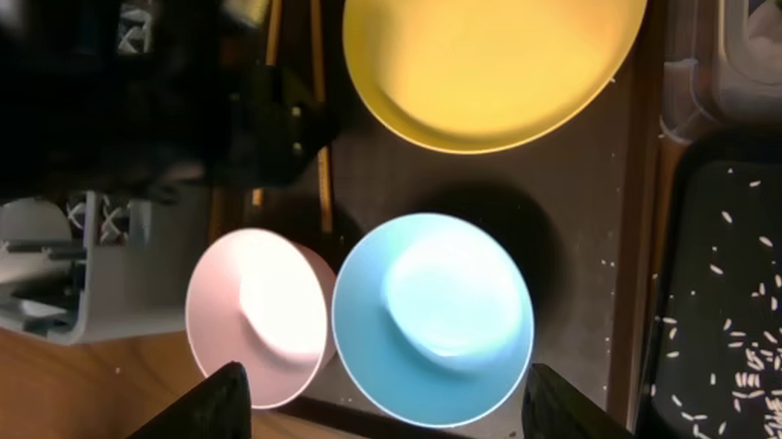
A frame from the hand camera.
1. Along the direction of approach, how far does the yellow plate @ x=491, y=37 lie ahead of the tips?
Something like 26.0 centimetres.
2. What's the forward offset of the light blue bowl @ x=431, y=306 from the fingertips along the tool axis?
Around 19.8 centimetres forward.
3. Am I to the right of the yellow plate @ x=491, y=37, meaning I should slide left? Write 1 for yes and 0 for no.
0
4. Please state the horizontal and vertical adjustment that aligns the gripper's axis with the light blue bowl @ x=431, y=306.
It's 3.2 centimetres to the right and 10.9 centimetres down.
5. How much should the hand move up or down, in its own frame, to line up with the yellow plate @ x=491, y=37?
The gripper's vertical error to the yellow plate @ x=491, y=37, expressed in its own frame, is 5.1 centimetres up.
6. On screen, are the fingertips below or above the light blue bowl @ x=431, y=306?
In the picture, the fingertips are below the light blue bowl @ x=431, y=306.
